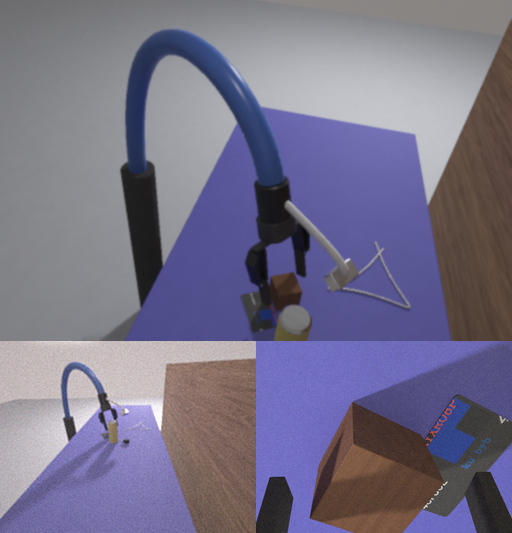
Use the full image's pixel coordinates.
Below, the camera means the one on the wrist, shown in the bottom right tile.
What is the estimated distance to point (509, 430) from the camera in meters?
0.176

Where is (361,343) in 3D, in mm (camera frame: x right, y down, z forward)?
(-12, -49, 140)

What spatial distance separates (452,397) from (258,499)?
0.482ft

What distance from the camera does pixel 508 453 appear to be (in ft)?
0.610

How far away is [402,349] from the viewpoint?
0.473 feet

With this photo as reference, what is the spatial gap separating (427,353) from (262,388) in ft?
0.303

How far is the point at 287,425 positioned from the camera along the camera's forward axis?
157mm

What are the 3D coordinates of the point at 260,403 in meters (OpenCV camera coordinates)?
(-0.070, -0.019, 0.149)

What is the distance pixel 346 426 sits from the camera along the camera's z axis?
0.141m

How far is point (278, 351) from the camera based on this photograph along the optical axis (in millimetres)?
137

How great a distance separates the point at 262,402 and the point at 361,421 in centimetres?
6.0

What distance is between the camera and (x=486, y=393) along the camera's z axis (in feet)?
0.532

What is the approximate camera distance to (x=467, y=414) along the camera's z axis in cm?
16.7

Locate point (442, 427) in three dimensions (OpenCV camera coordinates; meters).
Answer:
(0.036, -0.006, 0.169)

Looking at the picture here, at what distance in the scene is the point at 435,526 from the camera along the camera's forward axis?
0.213 m
